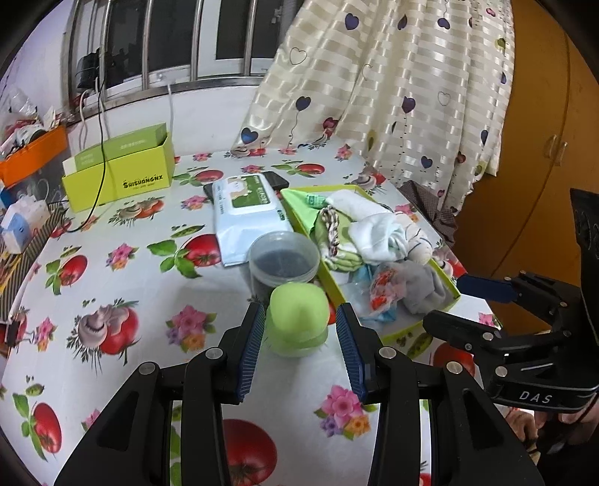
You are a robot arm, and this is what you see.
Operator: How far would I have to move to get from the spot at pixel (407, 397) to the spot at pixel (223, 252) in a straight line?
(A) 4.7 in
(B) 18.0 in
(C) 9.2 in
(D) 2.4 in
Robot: (C) 9.2 in
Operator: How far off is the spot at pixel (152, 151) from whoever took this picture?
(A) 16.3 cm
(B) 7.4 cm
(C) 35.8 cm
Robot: (C) 35.8 cm
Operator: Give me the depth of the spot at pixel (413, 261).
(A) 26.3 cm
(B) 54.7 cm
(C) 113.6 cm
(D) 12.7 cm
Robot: (A) 26.3 cm
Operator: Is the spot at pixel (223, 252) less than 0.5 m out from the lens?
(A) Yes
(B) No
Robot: (A) Yes
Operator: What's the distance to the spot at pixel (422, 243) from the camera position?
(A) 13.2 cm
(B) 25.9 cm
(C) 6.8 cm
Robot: (B) 25.9 cm
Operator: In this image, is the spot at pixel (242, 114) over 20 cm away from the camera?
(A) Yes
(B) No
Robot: (A) Yes
